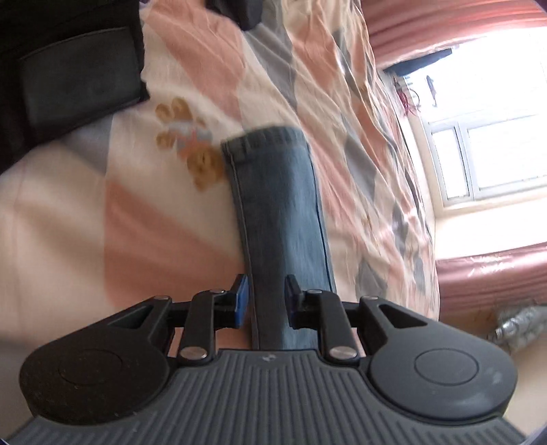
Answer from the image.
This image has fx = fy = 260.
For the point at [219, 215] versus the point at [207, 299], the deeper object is the point at [219, 215].
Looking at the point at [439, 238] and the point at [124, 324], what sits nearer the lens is the point at [124, 324].
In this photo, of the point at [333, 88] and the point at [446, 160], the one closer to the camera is the point at [333, 88].
